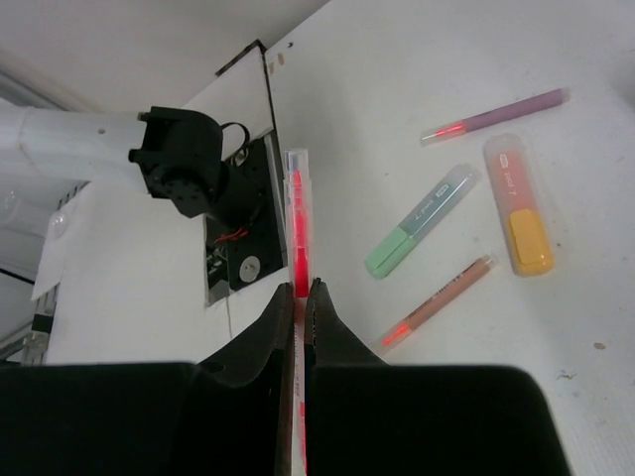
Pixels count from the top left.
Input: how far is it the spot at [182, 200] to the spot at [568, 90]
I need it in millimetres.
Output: ~350 millimetres
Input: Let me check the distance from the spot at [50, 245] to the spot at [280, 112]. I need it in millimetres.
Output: ~605 millimetres
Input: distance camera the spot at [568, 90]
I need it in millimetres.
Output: ~308 millimetres
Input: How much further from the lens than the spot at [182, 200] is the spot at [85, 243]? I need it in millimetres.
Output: ~324 millimetres
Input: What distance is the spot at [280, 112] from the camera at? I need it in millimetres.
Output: ~516 millimetres
